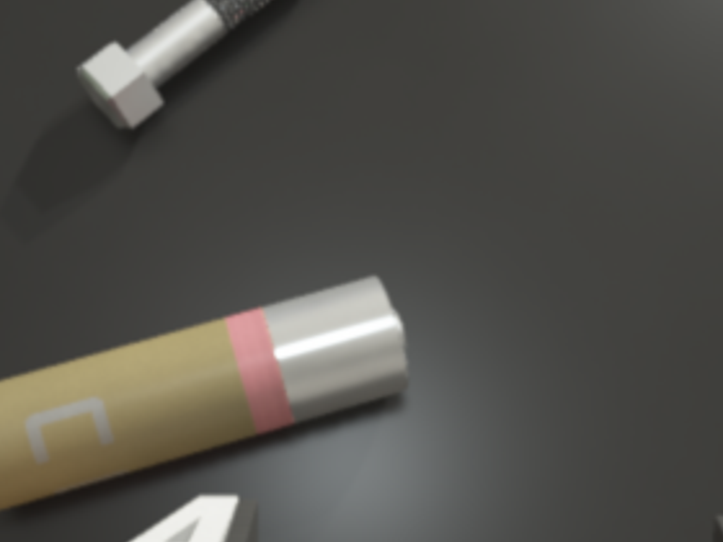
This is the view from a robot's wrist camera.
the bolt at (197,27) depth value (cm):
20.8
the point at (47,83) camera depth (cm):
21.5
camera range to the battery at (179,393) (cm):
18.1
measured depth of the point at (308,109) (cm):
21.5
